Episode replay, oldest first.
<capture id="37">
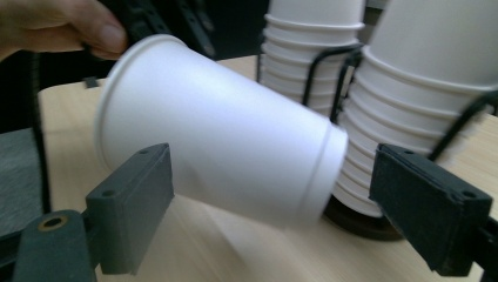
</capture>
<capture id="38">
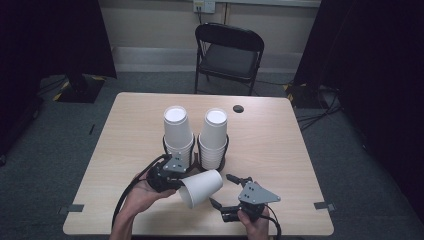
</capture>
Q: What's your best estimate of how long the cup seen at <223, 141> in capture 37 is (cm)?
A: 11.9 cm, roughly.
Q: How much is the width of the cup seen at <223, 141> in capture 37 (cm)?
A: Around 7.0 cm, I'd say.
